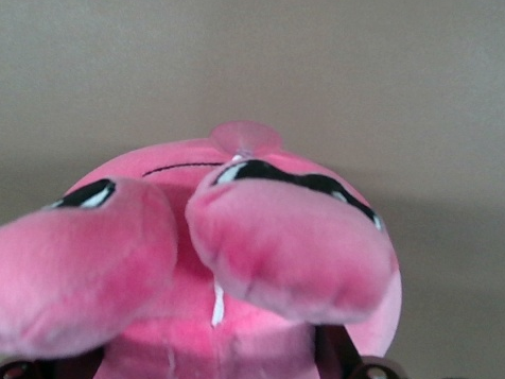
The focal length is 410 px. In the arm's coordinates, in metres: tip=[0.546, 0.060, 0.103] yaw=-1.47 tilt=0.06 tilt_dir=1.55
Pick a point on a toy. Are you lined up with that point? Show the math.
Toy: at (216, 278)
Spot straight below the gripper: (213, 323)
Offset right in the picture ≈ 0.007 m
Offset up in the picture ≈ 0.036 m
Picture right, in the arm's axes = (cos(yaw), sin(yaw)) = (cos(-1.47), sin(-1.47)) = (0.101, -0.995)
Picture up, in the arm's axes = (-sin(yaw), cos(yaw)) = (0.995, 0.101)
Move = offset right × picture right + offset up × picture up = 0.007 × (0.101, -0.995) + 0.036 × (0.995, 0.101) = (0.037, -0.003) m
Target = tip + move = (0.546, 0.060) + (0.037, -0.003) = (0.583, 0.057) m
Length of the move = √(0.037² + (-0.003)²) = 0.037 m
Lined up (within 0.02 m)? 0.037 ≥ 0.02, so no
